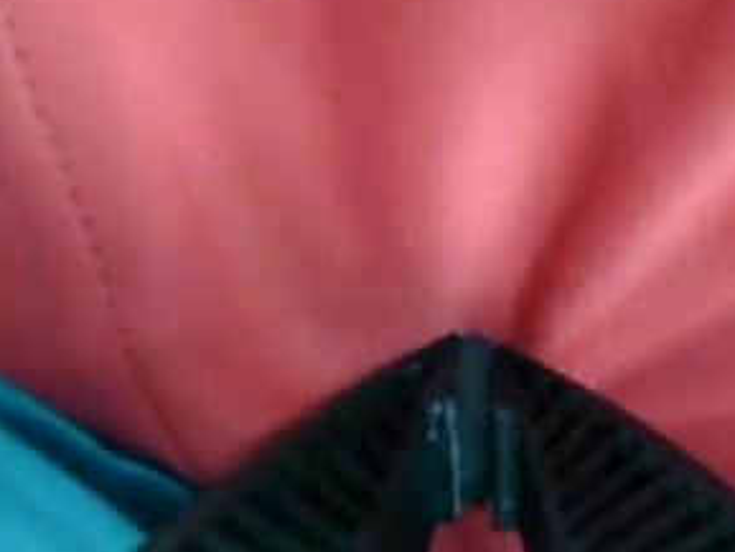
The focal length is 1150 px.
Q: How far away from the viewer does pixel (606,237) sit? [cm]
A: 12.2 centimetres
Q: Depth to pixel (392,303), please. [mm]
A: 127 millimetres
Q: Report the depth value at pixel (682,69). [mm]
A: 116 millimetres
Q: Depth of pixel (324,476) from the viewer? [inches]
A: 4.2 inches
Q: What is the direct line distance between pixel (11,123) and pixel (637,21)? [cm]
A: 6.3 centimetres
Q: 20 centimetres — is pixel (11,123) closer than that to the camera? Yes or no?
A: Yes
